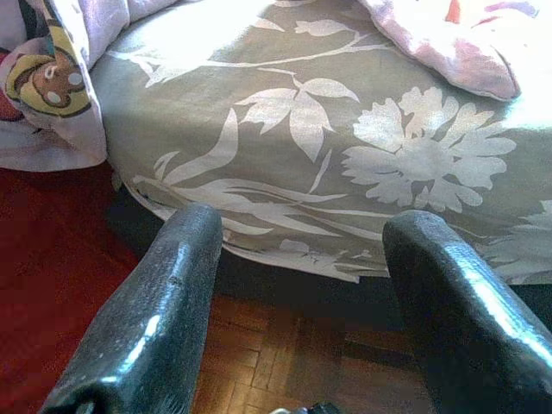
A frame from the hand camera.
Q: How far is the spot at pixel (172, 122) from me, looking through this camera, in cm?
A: 28.2 cm.
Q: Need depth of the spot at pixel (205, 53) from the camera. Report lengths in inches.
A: Roughly 10.9 in.
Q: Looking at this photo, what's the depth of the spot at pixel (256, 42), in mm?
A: The spot at pixel (256, 42) sits about 275 mm away.
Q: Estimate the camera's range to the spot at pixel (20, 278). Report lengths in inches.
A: About 15.8 in from the camera.
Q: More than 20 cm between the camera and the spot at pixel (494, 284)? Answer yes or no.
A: no
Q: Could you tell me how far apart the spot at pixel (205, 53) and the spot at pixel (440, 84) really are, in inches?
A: Roughly 7.0 in.
